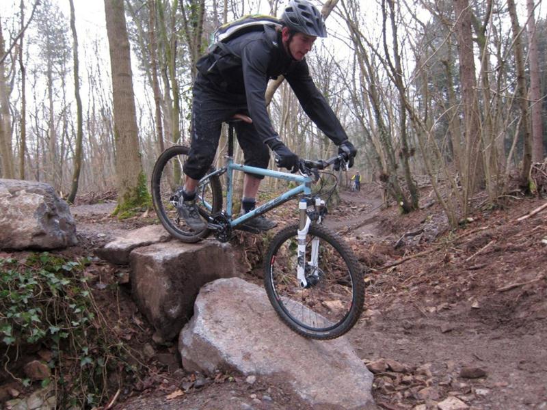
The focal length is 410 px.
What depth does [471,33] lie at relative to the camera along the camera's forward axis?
700cm

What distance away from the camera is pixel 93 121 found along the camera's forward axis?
24.3 meters

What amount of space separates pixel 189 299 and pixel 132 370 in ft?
2.29

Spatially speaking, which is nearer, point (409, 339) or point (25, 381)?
point (25, 381)

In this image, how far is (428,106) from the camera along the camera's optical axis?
6.66m

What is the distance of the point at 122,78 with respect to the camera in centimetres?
576

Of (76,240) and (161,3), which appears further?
(161,3)

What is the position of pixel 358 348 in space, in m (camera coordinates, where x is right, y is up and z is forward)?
(0.72, -1.22, 3.46)

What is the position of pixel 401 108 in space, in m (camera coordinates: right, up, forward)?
(2.52, 1.90, 8.03)

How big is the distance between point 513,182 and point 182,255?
215 inches

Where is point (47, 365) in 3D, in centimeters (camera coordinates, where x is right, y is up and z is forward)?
(-160, -113, 288)

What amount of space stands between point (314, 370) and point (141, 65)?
66.5 ft

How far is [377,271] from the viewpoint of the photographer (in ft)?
18.7

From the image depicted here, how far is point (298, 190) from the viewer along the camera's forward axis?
281cm

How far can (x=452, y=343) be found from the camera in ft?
11.1

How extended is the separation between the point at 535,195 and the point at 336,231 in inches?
187

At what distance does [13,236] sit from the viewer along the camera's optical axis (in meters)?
3.28

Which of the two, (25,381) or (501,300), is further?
(501,300)

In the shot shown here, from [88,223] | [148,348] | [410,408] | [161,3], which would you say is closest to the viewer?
[410,408]

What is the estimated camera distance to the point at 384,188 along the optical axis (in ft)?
35.6

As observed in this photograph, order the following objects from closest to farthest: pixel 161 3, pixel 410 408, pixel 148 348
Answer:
pixel 410 408
pixel 148 348
pixel 161 3

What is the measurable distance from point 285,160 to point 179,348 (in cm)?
172

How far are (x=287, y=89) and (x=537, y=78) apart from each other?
893cm
